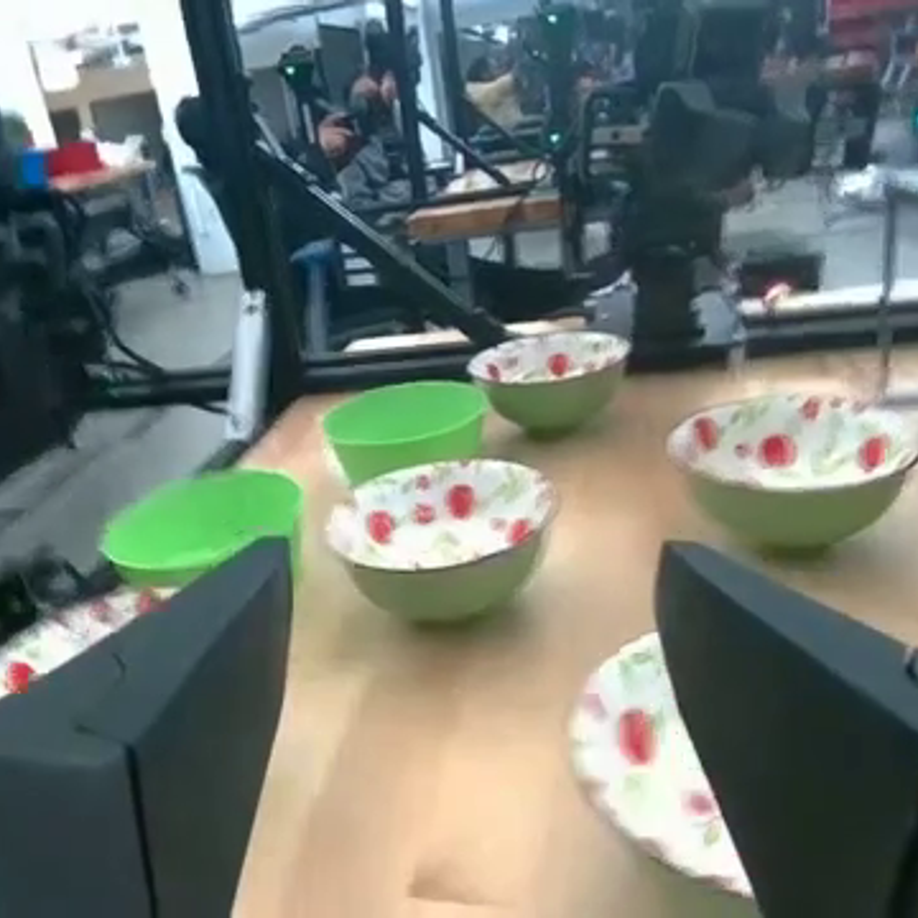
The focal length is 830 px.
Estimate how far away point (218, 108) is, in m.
0.731
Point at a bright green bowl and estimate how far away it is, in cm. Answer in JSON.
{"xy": [205, 513], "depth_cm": 50.4}
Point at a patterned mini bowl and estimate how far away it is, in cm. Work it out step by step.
Pixel: (437, 534)
Endpoints: (333, 550), (547, 535)
Span in the image = √((547 - 333)² + (550 - 535)²) = 215 px
Physical span ≈ 11.6 cm
Depth = focal length · physical span / span in the image = 830 · 11.6 / 215 = 44.8 cm
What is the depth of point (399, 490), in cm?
48.6
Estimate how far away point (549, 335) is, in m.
0.653
